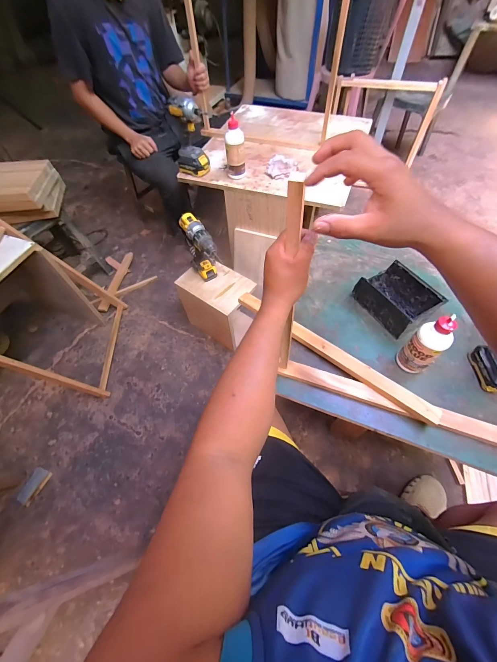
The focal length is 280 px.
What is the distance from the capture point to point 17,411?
1.156 metres

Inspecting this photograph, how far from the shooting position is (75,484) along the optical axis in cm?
101.5

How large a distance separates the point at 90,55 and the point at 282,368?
1.366m

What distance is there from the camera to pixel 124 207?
1871 millimetres

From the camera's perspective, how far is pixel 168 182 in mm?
1187

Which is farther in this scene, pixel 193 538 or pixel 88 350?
pixel 88 350

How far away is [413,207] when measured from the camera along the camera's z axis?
10.05 inches

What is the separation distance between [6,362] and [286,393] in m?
0.865

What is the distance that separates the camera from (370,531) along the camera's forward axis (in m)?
0.350

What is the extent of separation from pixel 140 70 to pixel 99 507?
67.03 inches

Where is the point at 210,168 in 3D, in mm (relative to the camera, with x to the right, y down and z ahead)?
(-154, -655, 1109)

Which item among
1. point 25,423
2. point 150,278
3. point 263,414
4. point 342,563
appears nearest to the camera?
point 342,563

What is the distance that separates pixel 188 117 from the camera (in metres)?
0.937

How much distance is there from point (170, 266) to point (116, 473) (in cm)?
105.1

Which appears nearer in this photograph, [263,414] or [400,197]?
[400,197]

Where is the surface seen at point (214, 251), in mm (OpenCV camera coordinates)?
(-115, -274, 947)

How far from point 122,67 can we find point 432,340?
1.476 metres

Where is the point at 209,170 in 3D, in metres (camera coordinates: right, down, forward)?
(-0.157, -0.644, 1.104)

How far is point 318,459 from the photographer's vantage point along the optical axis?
3.413ft

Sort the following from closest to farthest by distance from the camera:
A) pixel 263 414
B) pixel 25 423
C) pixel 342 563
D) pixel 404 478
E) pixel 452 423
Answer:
pixel 342 563 → pixel 263 414 → pixel 452 423 → pixel 404 478 → pixel 25 423

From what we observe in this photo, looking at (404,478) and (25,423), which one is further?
(25,423)

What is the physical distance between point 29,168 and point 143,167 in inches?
17.07

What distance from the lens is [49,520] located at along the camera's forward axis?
94.7cm
